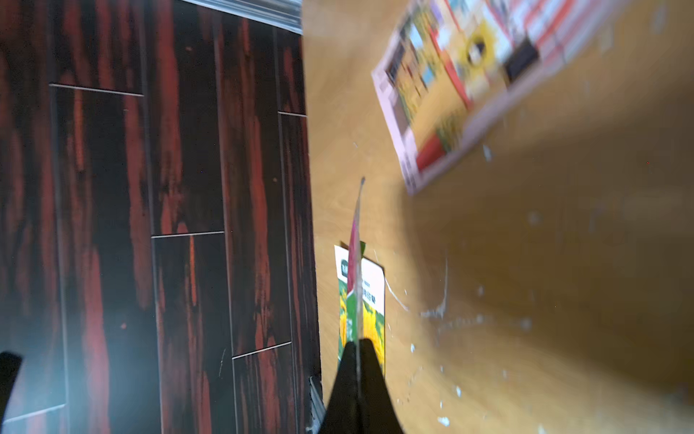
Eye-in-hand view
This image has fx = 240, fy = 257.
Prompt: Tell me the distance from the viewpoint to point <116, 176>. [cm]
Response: ~40.0 cm.

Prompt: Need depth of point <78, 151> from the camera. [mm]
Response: ~382 mm.

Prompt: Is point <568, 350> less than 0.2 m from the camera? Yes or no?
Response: Yes.

